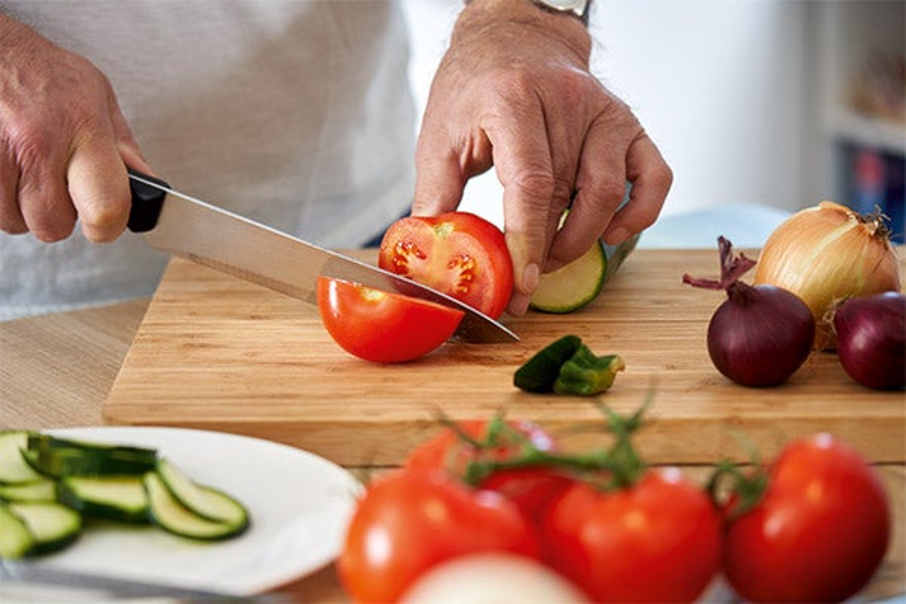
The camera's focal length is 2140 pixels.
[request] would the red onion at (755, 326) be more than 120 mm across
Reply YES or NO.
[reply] NO
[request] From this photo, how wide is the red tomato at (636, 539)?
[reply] 67 mm
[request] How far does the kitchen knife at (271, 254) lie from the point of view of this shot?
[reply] 1194 mm
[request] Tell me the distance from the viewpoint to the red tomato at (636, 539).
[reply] 804 mm
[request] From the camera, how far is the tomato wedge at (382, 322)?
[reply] 1132 mm
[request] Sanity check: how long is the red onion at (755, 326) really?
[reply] 79 mm
